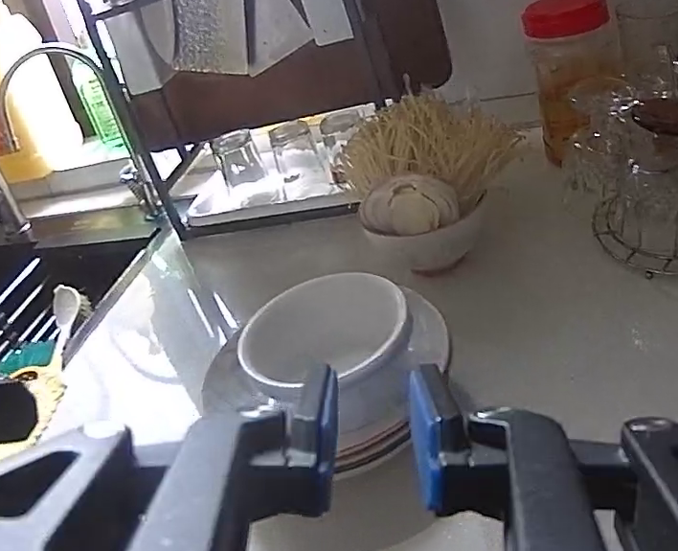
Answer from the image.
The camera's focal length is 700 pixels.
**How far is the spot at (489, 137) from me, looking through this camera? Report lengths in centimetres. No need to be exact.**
Its depth is about 61 centimetres.

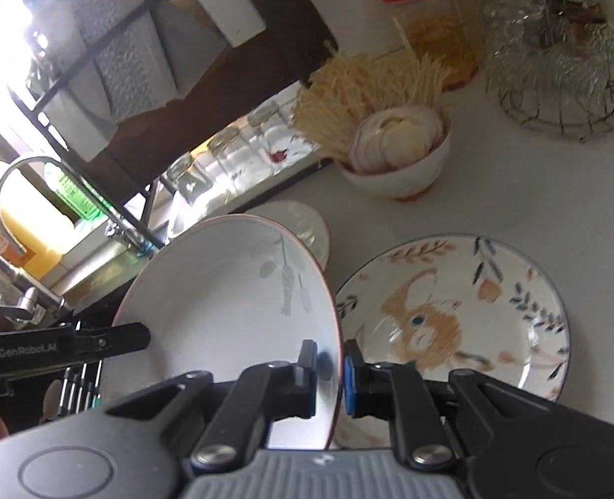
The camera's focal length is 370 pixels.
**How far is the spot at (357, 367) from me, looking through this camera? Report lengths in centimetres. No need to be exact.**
Its depth is about 10 centimetres.

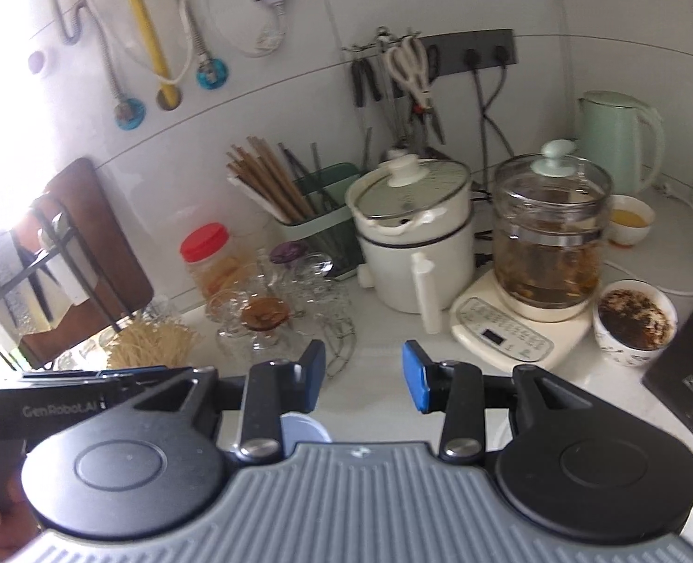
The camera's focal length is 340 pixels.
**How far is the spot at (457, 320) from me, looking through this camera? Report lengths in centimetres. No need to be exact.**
Its depth is about 44 centimetres.

